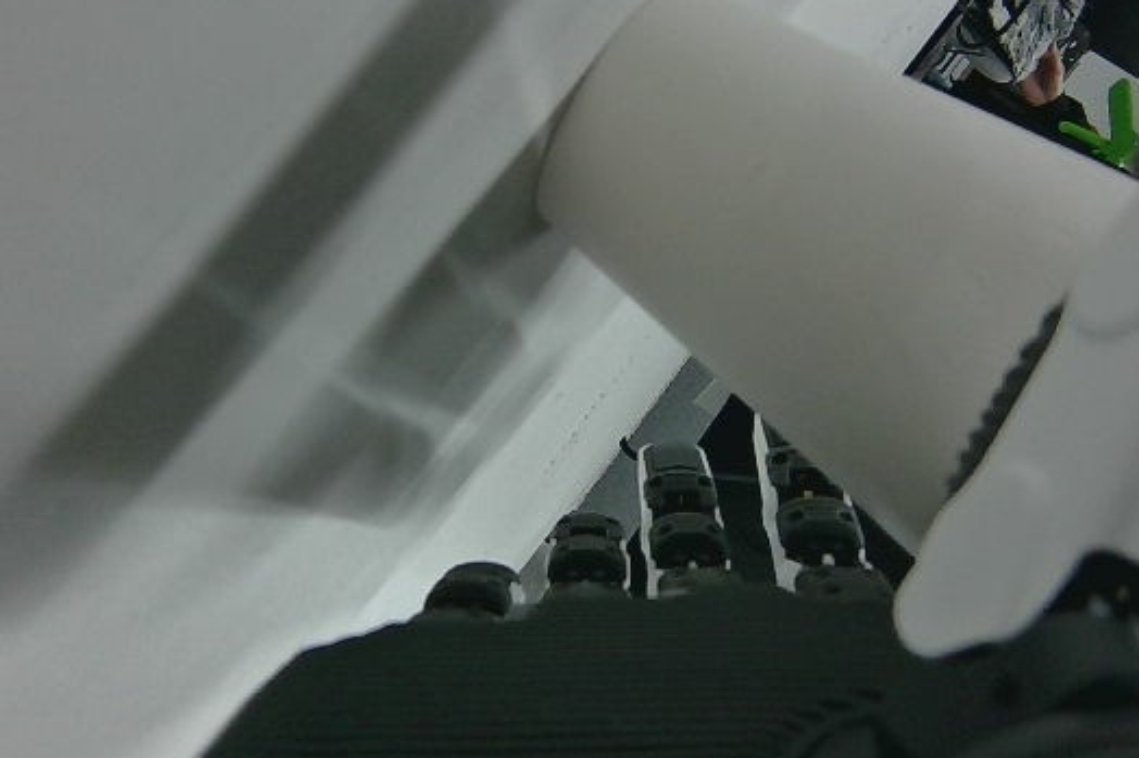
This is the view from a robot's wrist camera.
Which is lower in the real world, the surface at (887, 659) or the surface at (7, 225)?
surface at (7, 225)

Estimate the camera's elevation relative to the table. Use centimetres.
5.8

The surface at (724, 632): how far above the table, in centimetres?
6.6

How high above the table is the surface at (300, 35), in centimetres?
0.0

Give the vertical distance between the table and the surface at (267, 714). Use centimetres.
3.7

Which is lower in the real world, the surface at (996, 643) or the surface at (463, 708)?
surface at (463, 708)

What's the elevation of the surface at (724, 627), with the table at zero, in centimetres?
6.5

